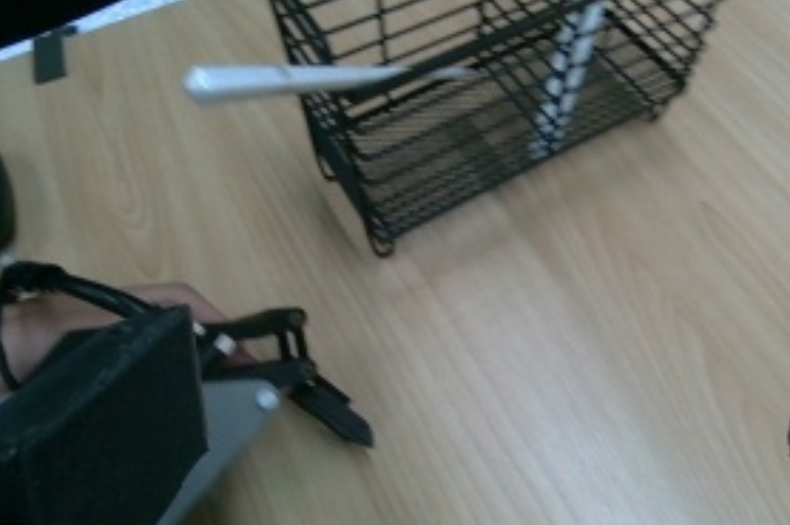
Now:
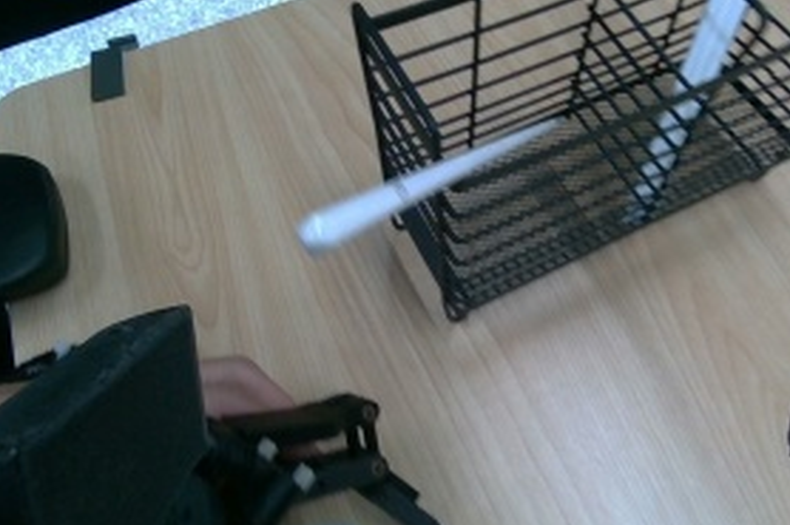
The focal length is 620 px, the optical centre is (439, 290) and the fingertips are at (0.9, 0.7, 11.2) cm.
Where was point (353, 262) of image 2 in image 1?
[288, 213]
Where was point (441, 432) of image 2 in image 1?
[372, 355]
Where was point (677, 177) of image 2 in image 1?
[577, 115]
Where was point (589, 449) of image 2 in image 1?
[507, 359]
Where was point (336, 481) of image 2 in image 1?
[268, 377]
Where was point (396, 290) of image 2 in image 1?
[328, 234]
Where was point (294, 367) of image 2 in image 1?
[233, 304]
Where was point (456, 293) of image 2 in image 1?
[374, 220]
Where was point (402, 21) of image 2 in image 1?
out of view
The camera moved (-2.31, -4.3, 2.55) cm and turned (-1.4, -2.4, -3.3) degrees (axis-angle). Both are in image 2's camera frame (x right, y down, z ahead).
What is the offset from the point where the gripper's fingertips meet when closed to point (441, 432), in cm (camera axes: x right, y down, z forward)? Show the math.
In image 1: (372, 355)
Lens distortion: small
Corrected for the turn = (372, 355) rotated by (1.4, 2.4, 3.3) degrees = (395, 336)
Shift in y = 336 - 432 = -96 px
Pixels from centre = 336 - 290 = 46 px
Depth = (focal length × move down - pixels from centre × move ahead) / shift = (620 × (-4.3) - 46 × 2.55) / (-96) = (-2666 - 117.3) / (-96) = -2783.3 / (-96) = 29.0 cm
Right of the camera = (x - centre x) × depth / focal length = (441 - 439) × 29.0 / 620 = 0.1 cm
Down from the camera = (y - centre y) × depth / focal length = (432 - 290) × 29.0 / 620 = 6.6 cm
From the fingertips = (right, down, depth) - fingertips = (0.1, 6.6, 29.0) - (0.9, 0.7, 11.2) = (-0.8, 5.9, 17.8) cm
Between the fingers? no
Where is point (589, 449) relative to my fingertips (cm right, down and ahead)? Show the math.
In image 1: (507, 359)
Lens distortion: small
Corrected for the turn = (507, 359) rotated by (1.4, 2.4, 3.3) degrees = (530, 349)
Shift in y = 349 - 449 = -100 px
Pixels from centre = 349 - 290 = 59 px
Depth = (focal length × move down - pixels from centre × move ahead) / shift = (620 × (-4.3) - 59 × 2.55) / (-100) = (-2666 - 150.45) / (-100) = -2816.45 / (-100) = 28.2 cm
Right of the camera = (x - centre x) × depth / focal length = (589 - 439) × 28.2 / 620 = 6.8 cm
Down from the camera = (y - centre y) × depth / focal length = (449 - 290) × 28.2 / 620 = 7.2 cm
From the fingertips = (right, down, depth) - fingertips = (6.8, 7.2, 28.2) - (0.9, 0.7, 11.2) = (5.9, 6.5, 17.0) cm
Between the fingers? no
